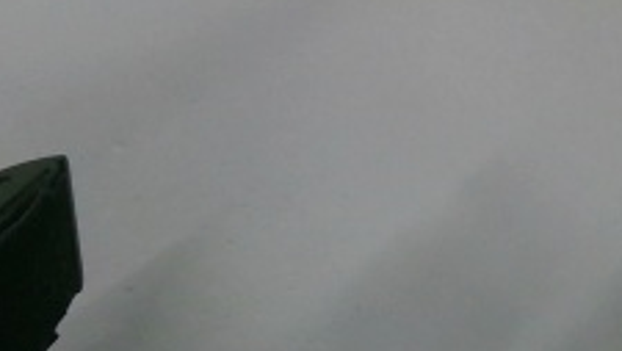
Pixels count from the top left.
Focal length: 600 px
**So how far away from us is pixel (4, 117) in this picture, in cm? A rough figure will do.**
14 centimeters.

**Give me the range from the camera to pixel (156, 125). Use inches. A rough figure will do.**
5 inches from the camera.

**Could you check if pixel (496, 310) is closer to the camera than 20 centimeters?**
Yes.

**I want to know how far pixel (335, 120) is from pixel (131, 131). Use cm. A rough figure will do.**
roughly 5 centimeters

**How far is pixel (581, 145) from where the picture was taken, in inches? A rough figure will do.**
Roughly 6 inches from the viewpoint.

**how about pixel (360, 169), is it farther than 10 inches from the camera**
No.

